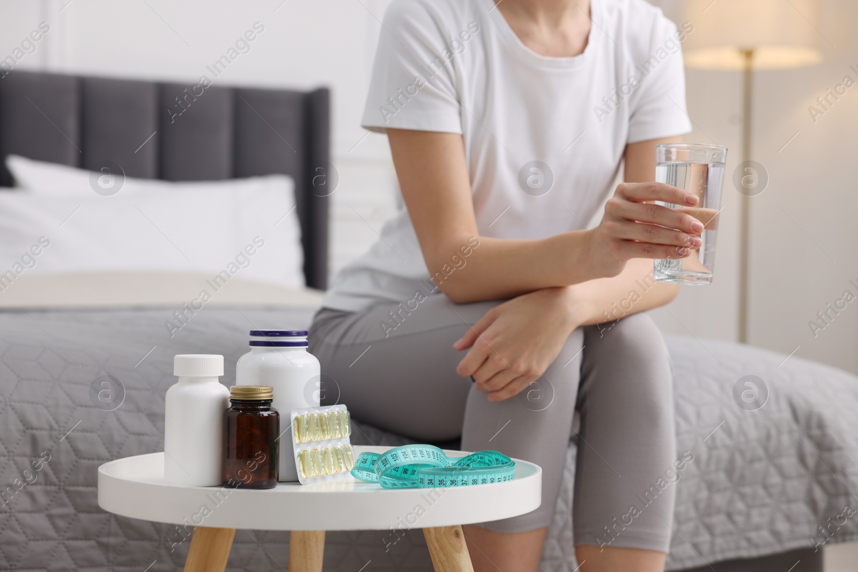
Input: Would you say the white bottle with purple cap at (285, 379) is wider than 3 cm? (yes/no)
Output: Yes.
Input: So how long's the white bottle with purple cap at (285, 379)? Use cm.
Output: ~13.3 cm.
Input: Does the amber glass bottle at (251, 438) fit in 8.4 cm of space side to side? (yes/no)
Output: Yes.
Input: check: width of the blister pack of capsules at (322, 443) < 2.6 cm? (yes/no)
Output: No.
Input: Does a 14 cm opening suffice to grasp the glass of water at (708, 190) across its width? (yes/no)
Output: Yes.
Input: Let me know the length of the amber glass bottle at (251, 438). Use cm.
Output: ~8.7 cm.
Input: What distance separates the amber glass bottle at (251, 438) from the camera? Use cm.
Output: ~105.2 cm.
